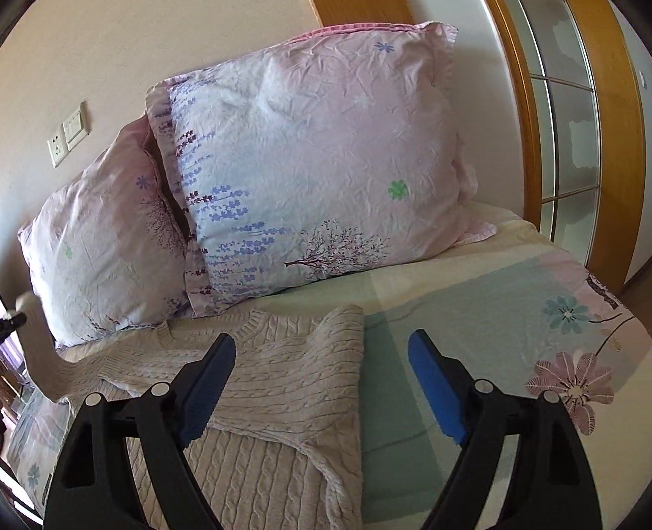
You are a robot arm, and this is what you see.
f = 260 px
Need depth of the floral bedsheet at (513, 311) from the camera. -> Roughly 22.6 cm.
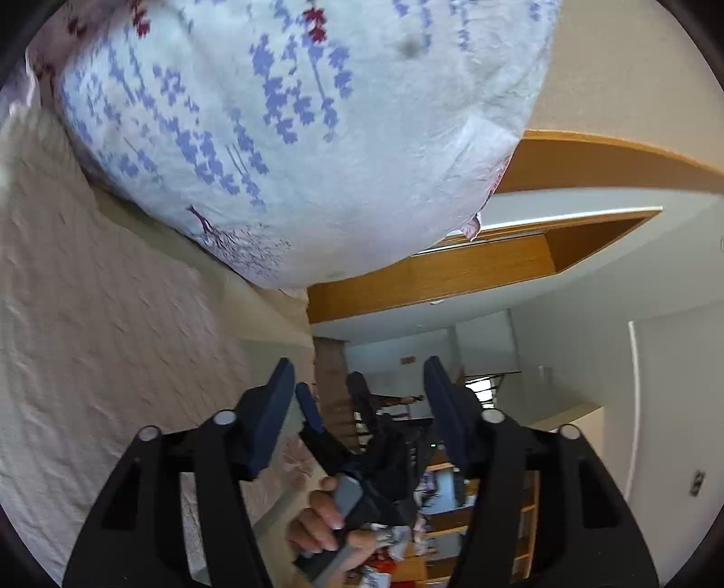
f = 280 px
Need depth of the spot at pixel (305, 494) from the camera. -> Roughly 33.2 cm.
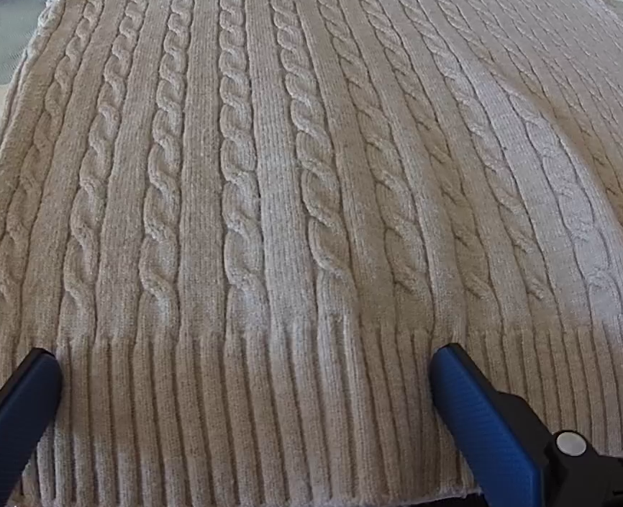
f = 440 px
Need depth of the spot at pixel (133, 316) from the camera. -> Roughly 11.1 cm.
